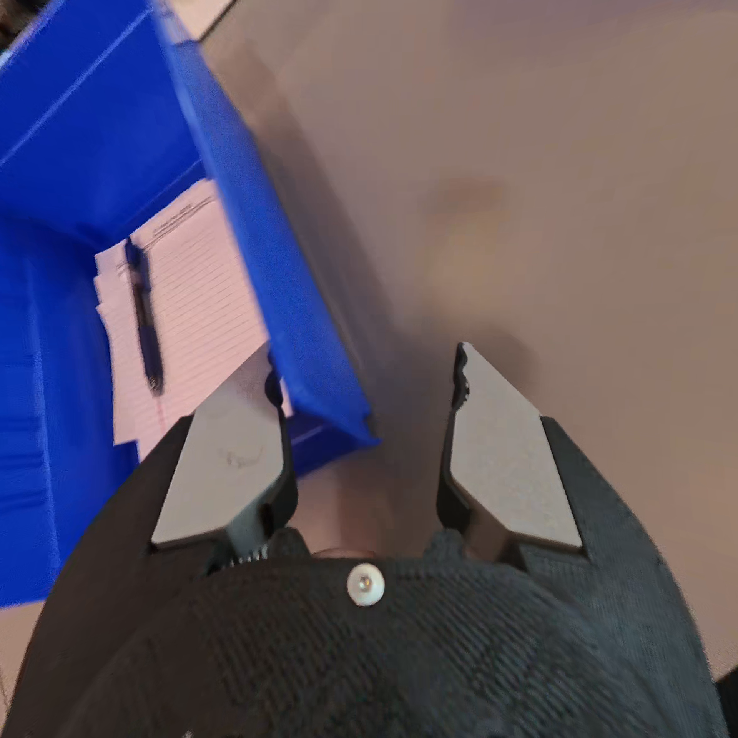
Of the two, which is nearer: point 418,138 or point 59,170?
point 418,138

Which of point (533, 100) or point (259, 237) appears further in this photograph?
point (533, 100)

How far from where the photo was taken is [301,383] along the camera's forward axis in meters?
0.09

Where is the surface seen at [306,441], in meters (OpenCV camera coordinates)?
(-0.031, 0.036, 0.154)

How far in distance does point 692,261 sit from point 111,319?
38.5 cm

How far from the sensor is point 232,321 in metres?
0.22

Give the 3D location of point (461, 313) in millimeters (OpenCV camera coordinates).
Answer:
(52, -31, 172)

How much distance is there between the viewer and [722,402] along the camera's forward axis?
129 millimetres

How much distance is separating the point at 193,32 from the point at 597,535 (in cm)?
48.1

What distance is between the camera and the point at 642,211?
15.0 cm

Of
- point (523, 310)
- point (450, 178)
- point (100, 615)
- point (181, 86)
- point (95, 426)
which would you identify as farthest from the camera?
point (95, 426)

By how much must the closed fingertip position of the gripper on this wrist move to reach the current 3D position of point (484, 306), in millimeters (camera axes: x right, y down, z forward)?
(63, -19, 16)

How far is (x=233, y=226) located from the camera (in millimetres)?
102

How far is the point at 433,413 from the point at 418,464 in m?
0.03

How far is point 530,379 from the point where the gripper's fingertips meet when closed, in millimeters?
83

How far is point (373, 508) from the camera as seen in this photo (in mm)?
170

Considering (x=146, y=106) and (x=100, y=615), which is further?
(x=146, y=106)

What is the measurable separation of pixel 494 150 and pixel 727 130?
0.334 ft

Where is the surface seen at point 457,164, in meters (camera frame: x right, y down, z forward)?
(0.053, -0.124, 0.188)

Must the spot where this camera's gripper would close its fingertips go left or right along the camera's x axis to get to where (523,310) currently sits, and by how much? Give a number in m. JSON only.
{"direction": "right", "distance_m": 0.081}

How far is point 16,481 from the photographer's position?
17.3 cm

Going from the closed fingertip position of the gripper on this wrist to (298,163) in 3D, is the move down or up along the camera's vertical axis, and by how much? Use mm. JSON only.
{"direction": "up", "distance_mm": 139}

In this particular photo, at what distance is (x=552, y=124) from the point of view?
0.17 metres

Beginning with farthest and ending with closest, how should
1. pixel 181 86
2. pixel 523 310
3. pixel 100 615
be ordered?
pixel 523 310 > pixel 181 86 > pixel 100 615

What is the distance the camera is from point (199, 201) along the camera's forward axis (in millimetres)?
251

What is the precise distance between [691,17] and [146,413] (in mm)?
398

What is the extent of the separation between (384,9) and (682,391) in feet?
1.03
